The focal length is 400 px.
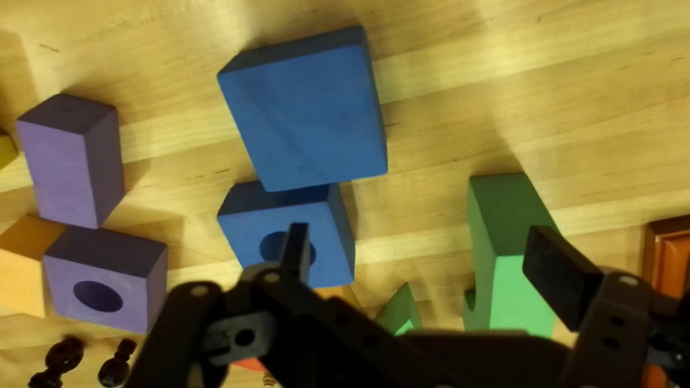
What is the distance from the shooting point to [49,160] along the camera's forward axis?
0.233m

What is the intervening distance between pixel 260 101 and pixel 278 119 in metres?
0.013

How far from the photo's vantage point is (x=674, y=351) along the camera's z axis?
111 mm

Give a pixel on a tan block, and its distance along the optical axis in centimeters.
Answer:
(24,275), 29.8 centimeters

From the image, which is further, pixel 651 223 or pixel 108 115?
pixel 651 223

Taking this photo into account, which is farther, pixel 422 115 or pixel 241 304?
pixel 422 115

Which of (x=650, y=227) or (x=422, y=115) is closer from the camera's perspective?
(x=422, y=115)

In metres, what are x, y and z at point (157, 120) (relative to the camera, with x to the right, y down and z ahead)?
(-0.120, -0.047, 0.252)

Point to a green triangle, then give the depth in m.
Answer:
(402, 314), 0.303 m

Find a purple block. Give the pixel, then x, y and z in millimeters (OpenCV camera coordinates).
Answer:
[59, 167], at (-170, -16, 236)

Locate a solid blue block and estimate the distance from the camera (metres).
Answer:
[313, 112], 0.205 metres

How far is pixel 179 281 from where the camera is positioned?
34.6cm

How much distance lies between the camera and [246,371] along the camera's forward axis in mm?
429

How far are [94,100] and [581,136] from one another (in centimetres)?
30.1

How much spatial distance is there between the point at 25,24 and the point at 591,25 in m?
0.306

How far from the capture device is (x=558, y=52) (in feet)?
0.694

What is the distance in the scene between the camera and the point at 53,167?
0.236 metres

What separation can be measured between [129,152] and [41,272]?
12.2 cm

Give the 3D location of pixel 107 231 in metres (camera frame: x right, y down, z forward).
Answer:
(-0.188, 0.030, 0.313)

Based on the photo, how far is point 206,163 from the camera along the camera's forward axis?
269 mm

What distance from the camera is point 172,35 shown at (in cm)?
22.0

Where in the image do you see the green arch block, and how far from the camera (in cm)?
(518, 296), 21.0 cm
